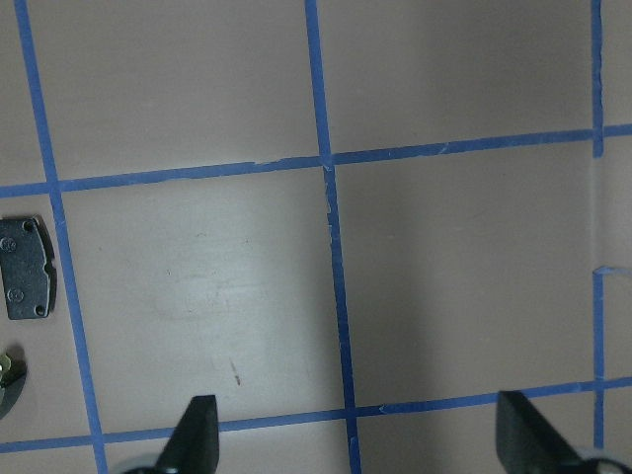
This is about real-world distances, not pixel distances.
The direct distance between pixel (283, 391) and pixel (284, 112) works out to 257 millimeters.
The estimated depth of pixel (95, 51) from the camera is 386 millimeters.
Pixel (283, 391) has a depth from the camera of 433 millimeters.
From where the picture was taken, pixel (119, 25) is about 383 millimeters away.
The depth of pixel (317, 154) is 403 millimeters.
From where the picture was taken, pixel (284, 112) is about 397 millimeters away.
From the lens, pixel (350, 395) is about 435 millimeters away.
